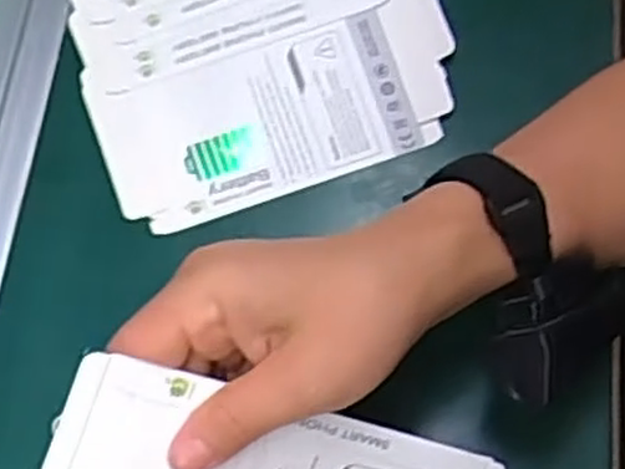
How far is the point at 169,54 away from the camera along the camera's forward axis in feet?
1.514

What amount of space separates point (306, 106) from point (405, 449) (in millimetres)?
193

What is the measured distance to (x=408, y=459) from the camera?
1.110 ft

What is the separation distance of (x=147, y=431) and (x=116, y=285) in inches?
6.42

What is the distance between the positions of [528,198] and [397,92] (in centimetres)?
13.5

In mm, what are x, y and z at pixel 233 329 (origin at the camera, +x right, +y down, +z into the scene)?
(-26, 32, 298)

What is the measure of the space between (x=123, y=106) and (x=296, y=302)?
0.207 meters

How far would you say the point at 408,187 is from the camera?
0.443 metres

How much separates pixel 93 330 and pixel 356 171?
15.9 centimetres

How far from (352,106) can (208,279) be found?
0.607ft

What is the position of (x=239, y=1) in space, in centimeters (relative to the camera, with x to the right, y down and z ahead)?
(-3.7, -11.9, 46.7)

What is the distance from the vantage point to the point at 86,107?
0.459 m

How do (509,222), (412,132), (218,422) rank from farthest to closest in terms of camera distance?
(412,132), (509,222), (218,422)

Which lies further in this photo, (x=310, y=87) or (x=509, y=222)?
(x=310, y=87)

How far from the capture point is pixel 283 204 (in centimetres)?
44.6

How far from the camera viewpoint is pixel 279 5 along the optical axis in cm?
46.5

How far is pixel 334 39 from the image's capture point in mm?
459

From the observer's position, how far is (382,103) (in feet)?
1.486

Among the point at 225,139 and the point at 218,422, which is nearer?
the point at 218,422

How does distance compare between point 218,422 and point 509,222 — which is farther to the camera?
point 509,222

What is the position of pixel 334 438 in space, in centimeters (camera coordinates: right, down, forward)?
(0.8, 7.7, 32.9)

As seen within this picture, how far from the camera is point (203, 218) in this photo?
1.458ft

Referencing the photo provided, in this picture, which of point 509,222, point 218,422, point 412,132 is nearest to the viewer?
point 218,422
